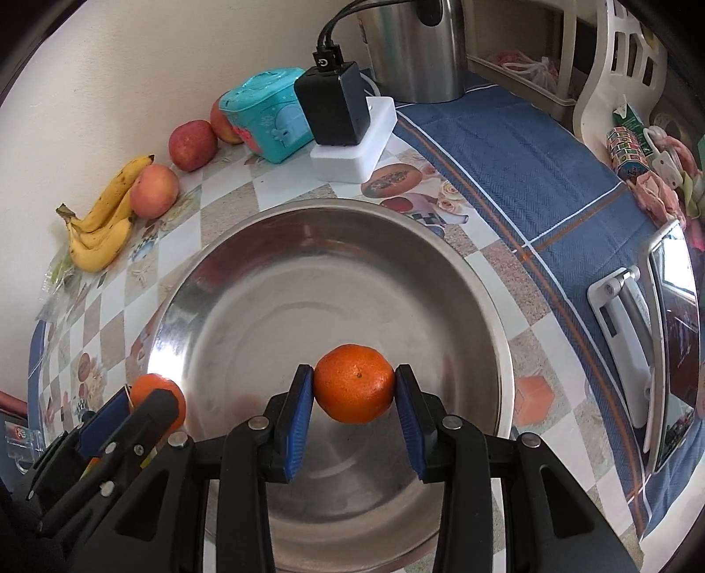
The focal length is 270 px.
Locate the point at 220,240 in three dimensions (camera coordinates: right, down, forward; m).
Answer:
(-0.095, -0.046, 0.178)

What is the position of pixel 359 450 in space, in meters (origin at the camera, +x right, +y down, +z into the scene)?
(0.005, 0.084, 0.138)

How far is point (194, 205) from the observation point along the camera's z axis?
259 mm

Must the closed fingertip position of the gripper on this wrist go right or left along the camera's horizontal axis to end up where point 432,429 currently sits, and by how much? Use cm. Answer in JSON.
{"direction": "right", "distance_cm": 2.3}

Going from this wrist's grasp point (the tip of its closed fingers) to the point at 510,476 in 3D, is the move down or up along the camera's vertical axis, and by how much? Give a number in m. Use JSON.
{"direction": "down", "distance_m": 0.018}

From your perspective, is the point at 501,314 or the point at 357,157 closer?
the point at 501,314

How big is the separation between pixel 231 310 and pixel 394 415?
0.137 m

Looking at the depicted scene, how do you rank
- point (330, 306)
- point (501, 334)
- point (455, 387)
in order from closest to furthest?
point (501, 334)
point (455, 387)
point (330, 306)

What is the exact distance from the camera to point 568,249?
15.0 centimetres

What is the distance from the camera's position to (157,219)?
27.6 centimetres

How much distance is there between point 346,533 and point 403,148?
0.300 meters

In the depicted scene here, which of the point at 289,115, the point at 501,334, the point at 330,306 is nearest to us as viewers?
the point at 501,334

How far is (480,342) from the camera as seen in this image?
122mm

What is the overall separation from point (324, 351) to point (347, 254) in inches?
2.59

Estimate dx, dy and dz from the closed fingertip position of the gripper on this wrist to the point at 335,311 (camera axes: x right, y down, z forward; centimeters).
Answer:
(-1.1, -3.1, 4.5)

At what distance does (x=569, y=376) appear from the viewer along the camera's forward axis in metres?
0.122

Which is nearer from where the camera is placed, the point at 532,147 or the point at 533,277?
the point at 533,277

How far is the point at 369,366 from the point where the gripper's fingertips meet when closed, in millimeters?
23

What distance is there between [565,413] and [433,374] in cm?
9.1

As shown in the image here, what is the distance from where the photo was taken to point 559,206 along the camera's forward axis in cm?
16.4

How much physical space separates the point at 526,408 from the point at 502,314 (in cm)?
5.9

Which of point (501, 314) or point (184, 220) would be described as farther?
point (184, 220)

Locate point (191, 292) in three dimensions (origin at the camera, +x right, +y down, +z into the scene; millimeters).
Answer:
(-119, -8, 178)

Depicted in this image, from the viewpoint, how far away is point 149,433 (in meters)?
0.083

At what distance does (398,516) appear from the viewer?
111mm

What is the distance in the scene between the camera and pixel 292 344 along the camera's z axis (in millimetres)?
172

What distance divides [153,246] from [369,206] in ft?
0.860
